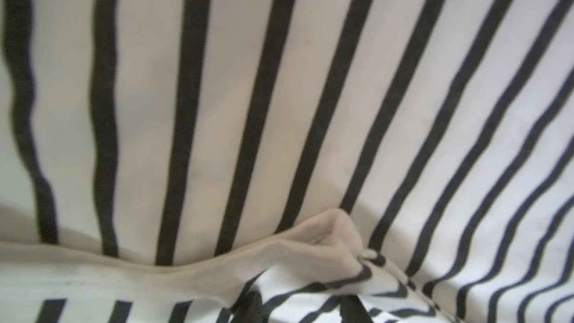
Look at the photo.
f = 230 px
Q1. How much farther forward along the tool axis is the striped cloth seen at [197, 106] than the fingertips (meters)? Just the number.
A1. 0.008

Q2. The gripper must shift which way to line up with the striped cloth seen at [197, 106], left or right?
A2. left

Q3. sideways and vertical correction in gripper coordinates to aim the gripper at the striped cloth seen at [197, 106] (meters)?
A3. left: 0.030 and up: 0.074

